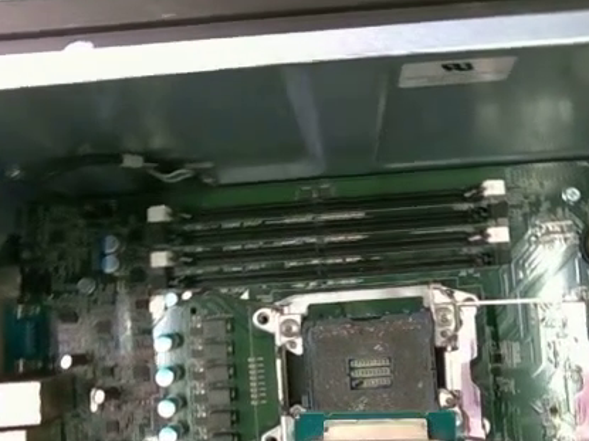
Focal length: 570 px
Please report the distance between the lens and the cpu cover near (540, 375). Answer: 9.5 inches
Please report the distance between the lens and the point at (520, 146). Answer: 9.2 inches
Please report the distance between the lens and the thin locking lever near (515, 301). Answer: 9.8 inches
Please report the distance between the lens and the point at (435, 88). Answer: 6.5 inches
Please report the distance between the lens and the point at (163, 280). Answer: 9.8 inches
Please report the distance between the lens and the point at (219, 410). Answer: 9.8 inches
